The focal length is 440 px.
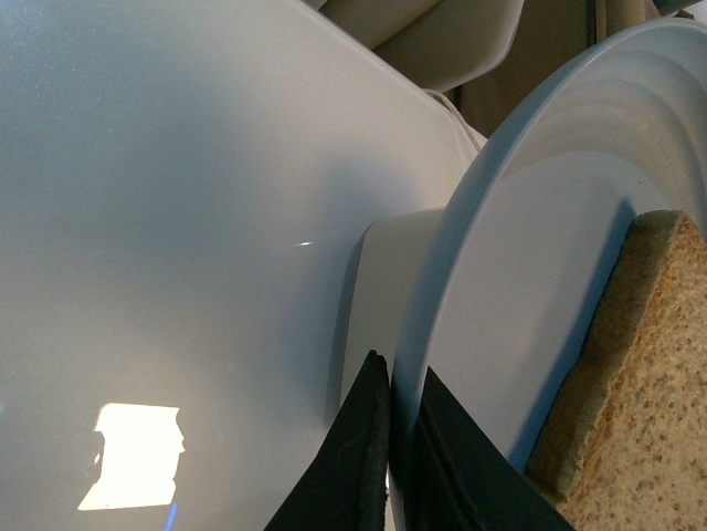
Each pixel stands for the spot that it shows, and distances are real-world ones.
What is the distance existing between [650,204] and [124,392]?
0.350 m

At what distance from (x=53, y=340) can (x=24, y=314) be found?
2.5cm

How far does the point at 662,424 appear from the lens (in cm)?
13.6

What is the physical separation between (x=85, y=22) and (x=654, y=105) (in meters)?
0.389

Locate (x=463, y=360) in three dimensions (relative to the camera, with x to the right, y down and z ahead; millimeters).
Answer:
(29, 23, 115)

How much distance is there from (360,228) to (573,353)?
36.6 centimetres

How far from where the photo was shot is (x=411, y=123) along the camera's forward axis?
565 mm

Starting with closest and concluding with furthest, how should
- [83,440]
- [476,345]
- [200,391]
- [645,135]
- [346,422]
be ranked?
[346,422]
[476,345]
[645,135]
[83,440]
[200,391]

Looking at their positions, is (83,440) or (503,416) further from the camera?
(83,440)

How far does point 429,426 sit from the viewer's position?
81 millimetres

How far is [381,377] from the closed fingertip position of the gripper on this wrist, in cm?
1.2

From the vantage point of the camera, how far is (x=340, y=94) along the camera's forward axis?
1.631 ft

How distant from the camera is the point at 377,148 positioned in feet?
1.721

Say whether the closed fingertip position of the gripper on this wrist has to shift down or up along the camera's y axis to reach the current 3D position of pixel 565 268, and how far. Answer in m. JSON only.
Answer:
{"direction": "up", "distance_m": 0.022}

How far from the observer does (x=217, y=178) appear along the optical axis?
396mm

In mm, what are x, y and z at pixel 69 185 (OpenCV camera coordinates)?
(-209, -64, 322)

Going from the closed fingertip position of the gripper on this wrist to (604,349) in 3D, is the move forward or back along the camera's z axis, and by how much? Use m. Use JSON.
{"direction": "forward", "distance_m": 0.035}

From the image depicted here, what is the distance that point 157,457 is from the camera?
0.342 metres

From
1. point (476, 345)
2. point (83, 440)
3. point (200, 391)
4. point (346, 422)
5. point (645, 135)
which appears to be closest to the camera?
point (346, 422)

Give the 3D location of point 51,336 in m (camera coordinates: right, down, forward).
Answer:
(-0.211, 0.046, 0.306)

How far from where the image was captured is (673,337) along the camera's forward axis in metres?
0.138

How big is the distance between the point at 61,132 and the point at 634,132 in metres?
0.359

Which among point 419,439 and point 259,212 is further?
point 259,212

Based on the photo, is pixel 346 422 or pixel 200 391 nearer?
pixel 346 422

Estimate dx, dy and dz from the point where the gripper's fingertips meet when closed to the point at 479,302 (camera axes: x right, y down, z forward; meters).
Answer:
(0.024, -0.013, 0.014)

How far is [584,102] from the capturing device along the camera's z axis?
0.124m

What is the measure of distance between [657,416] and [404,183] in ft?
1.449
